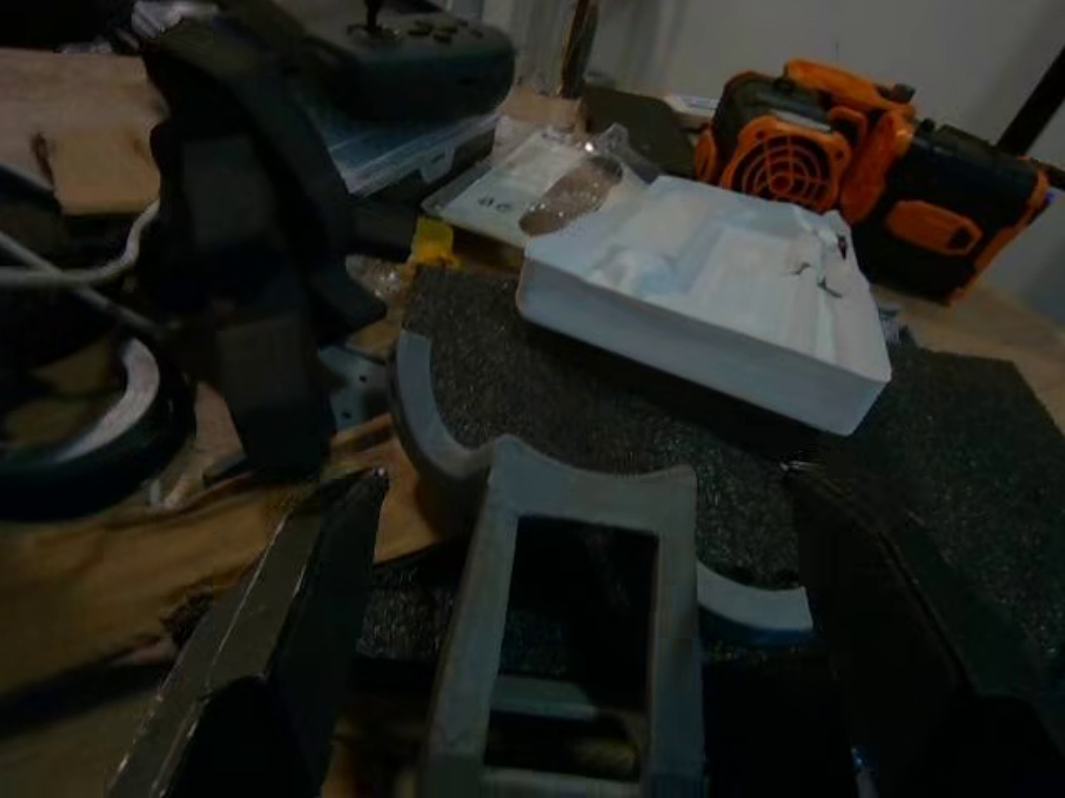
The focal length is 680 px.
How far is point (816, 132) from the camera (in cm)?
33.8
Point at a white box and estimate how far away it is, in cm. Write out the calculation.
Pixel: (716, 298)
Endpoints: (568, 225), (883, 342)
Size in pixels = √((883 − 568)² + (342 − 225)²) = 336 px
Real size ≈ 10.2 cm
Depth = focal length × real size / size in pixels = 680 × 10.2 / 336 = 20.6 cm
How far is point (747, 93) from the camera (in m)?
0.375
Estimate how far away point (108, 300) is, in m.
0.222
